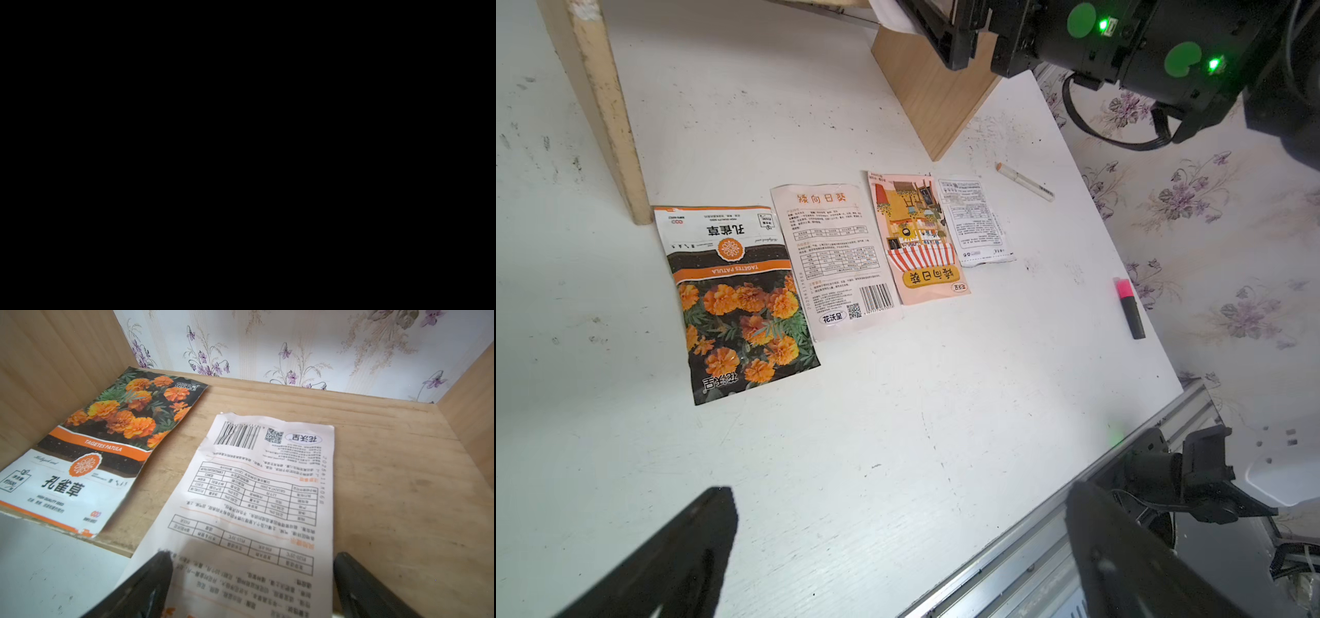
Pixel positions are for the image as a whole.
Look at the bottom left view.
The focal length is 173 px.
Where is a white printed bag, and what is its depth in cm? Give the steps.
Pixel: (256, 496)
Edge pixels: (158, 515), (333, 517)
Size in the image = √((333 - 158)² + (517 - 515)²) = 175 px
Actual size ≈ 11.5 cm
Distance from the camera = focal length × actual size / size in the image = 173 × 11.5 / 175 = 11.4 cm
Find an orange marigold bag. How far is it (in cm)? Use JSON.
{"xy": [107, 437], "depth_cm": 15.9}
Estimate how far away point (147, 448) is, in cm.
15.0
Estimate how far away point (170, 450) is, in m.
0.148
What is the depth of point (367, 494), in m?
0.123
